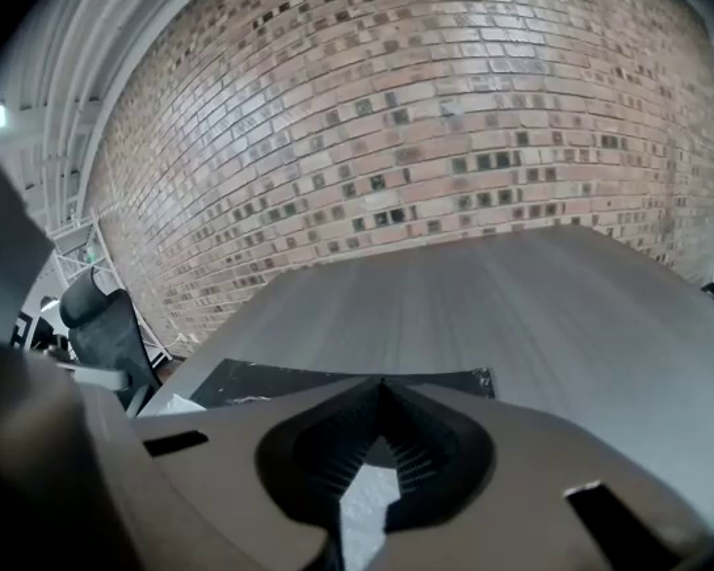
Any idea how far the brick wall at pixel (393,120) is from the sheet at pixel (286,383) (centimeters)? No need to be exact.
about 69 cm

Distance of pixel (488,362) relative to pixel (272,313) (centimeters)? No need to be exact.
about 50 cm

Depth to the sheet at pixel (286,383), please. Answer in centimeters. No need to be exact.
about 28 cm

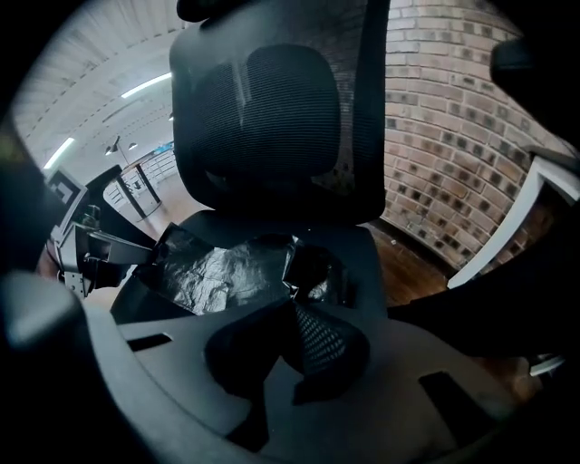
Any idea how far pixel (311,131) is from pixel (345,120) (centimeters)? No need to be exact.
about 5 cm

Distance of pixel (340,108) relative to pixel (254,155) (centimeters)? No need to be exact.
about 16 cm

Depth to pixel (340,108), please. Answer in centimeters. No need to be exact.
about 14 cm

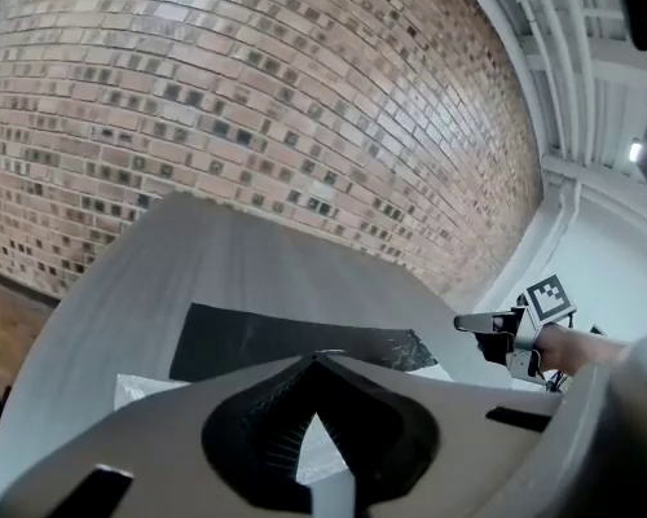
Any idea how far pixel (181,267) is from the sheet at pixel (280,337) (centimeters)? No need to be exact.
about 20 cm

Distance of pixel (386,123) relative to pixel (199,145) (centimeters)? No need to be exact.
about 67 cm

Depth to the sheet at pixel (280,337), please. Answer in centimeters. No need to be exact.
about 27 cm

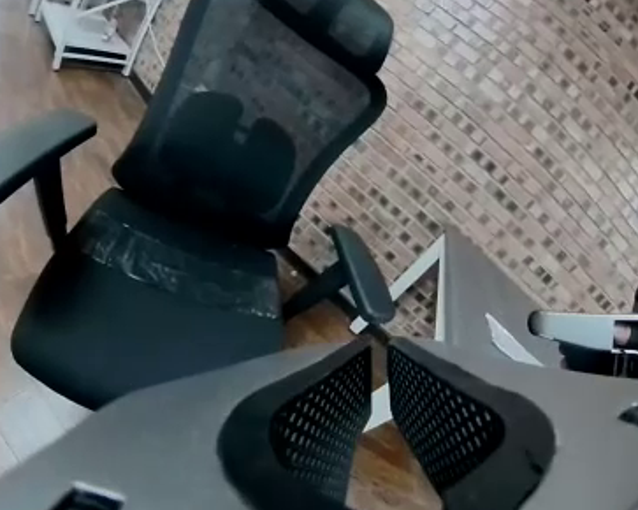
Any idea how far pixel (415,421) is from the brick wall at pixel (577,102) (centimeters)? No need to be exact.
about 126 cm

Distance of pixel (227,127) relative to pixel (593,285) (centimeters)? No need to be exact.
about 154 cm

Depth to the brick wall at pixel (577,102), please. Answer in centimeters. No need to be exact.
about 61 cm

